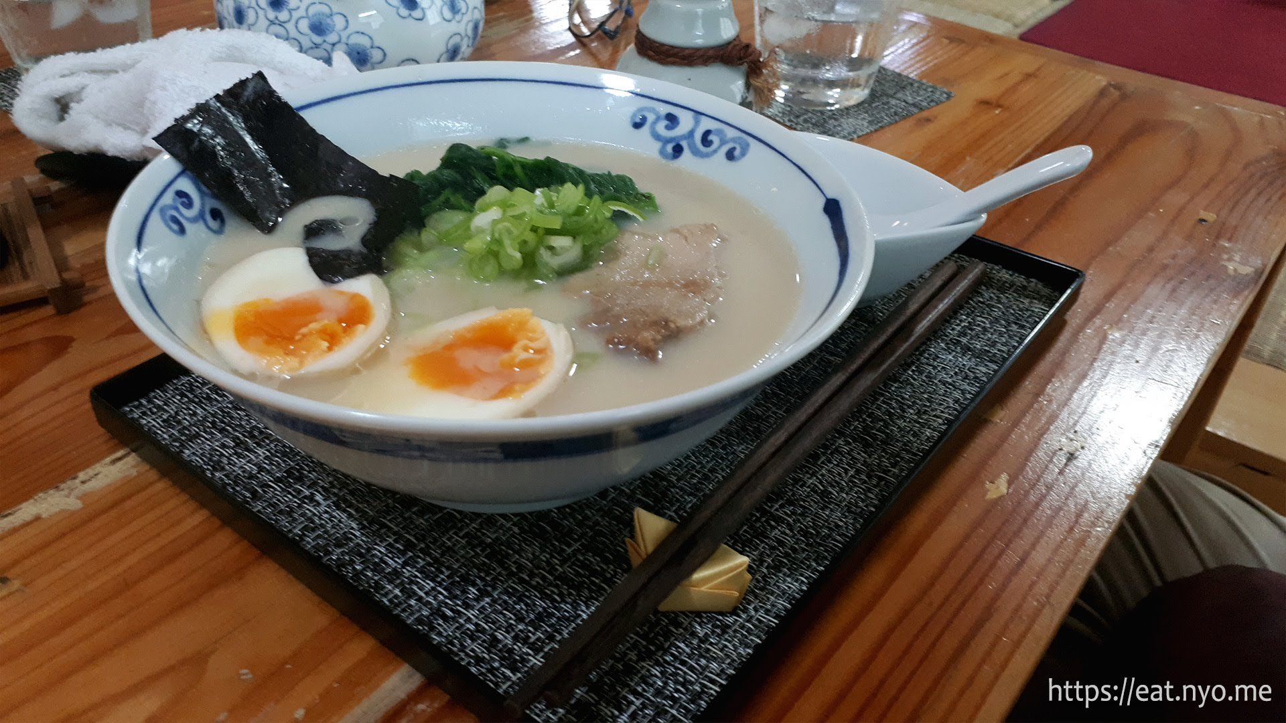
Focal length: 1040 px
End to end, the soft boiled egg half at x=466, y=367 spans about 6 cm.
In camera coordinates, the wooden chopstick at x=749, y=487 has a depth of 26 cm.
